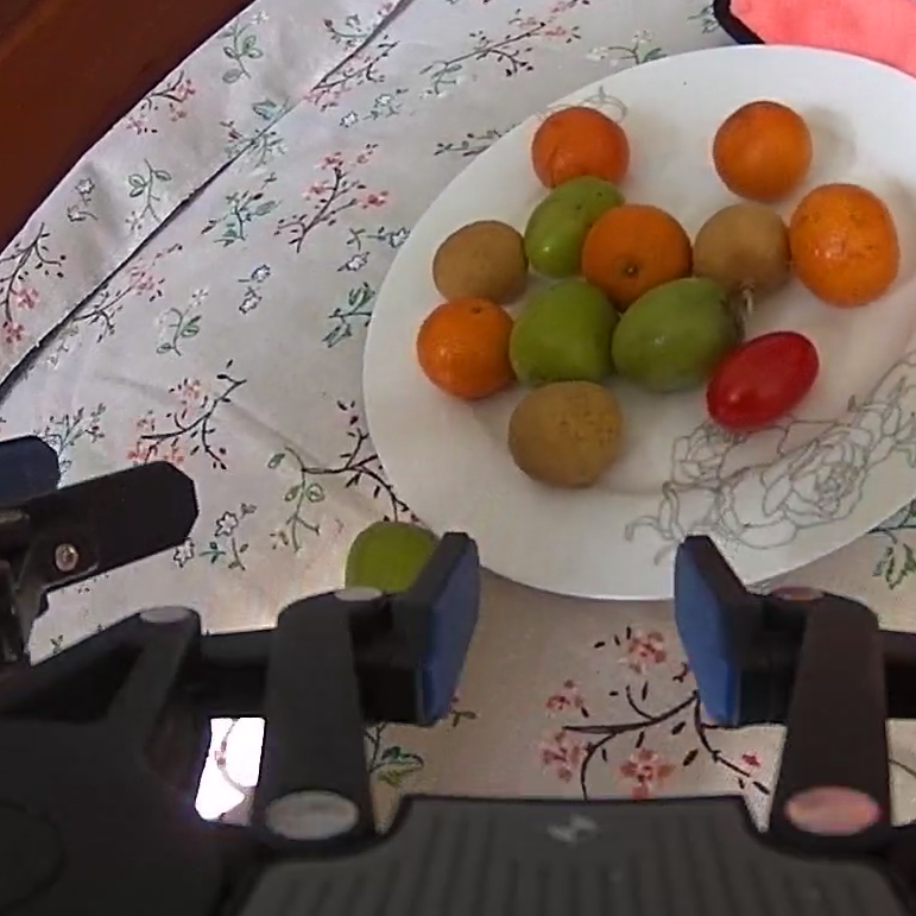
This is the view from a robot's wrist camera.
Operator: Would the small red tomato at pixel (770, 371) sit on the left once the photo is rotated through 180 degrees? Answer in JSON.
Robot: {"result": "yes"}
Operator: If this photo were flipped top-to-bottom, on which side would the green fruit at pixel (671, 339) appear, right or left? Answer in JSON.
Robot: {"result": "right"}
